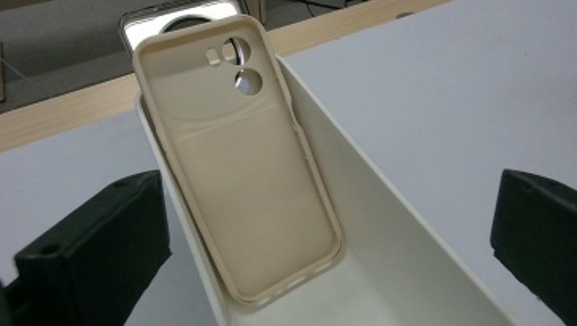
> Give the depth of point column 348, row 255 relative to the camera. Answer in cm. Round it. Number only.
24
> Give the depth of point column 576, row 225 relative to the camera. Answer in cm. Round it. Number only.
7
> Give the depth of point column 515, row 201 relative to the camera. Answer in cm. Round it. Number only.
8
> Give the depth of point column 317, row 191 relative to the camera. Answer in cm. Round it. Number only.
23
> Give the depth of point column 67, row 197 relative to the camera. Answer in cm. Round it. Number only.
28
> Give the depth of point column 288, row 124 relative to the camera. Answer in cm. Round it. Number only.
22
